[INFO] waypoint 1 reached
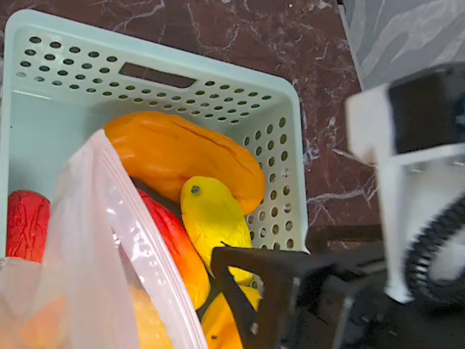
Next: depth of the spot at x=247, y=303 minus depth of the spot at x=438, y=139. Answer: It's 5.2 cm farther away.
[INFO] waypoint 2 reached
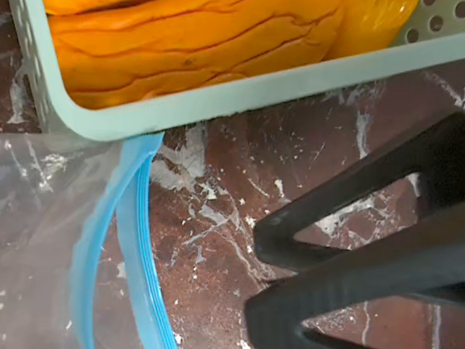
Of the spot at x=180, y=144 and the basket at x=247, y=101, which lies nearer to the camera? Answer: The basket at x=247, y=101 is closer.
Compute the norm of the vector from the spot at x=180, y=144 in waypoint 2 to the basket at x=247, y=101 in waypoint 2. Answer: That's roughly 8.2 cm.
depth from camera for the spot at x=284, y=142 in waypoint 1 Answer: Estimated at 45.3 cm.
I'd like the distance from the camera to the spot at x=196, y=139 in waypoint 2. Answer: About 28.1 cm from the camera.
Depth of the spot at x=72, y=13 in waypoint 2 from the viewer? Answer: Approximately 22.4 cm.
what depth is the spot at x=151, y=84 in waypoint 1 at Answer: Around 40.4 cm.
